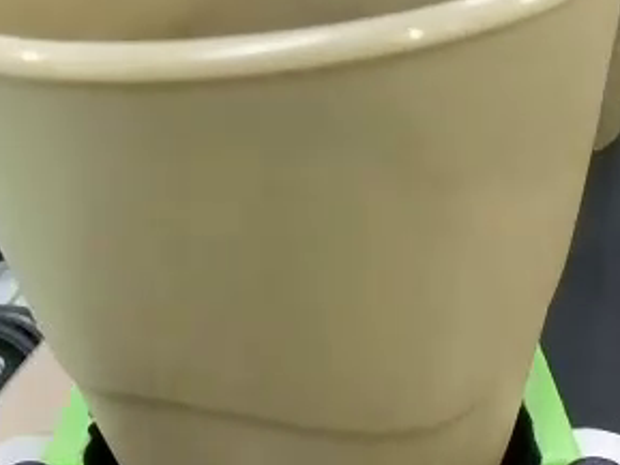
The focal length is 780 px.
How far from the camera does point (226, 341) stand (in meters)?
0.07

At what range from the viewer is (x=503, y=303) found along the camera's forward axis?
3.11 inches

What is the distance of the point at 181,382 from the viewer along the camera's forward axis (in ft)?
0.26

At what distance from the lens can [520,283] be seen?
0.260ft

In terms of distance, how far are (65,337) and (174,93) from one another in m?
0.04

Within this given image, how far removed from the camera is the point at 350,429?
83 mm

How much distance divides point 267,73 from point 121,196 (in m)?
0.02

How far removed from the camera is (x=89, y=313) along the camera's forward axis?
0.07 metres

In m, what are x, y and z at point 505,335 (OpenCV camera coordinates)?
(0.021, 0.012, 0.084)

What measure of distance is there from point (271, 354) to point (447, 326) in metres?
0.02

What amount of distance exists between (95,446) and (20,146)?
71 millimetres

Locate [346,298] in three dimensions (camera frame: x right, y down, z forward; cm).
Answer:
(0.3, 0.6, 6.8)

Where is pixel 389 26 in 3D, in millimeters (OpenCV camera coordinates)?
(5, -14, 51)

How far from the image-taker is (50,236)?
0.07 meters

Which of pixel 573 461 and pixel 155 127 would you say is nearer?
pixel 155 127

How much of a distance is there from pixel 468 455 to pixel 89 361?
5.0 centimetres

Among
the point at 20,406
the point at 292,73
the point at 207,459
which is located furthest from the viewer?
the point at 20,406

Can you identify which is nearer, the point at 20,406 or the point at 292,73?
the point at 292,73

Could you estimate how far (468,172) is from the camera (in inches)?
2.45

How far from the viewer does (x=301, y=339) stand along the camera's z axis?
0.234ft

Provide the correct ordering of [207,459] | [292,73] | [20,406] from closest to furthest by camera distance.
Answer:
1. [292,73]
2. [207,459]
3. [20,406]

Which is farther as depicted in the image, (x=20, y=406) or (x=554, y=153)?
(x=20, y=406)

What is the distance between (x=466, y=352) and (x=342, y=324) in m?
0.02
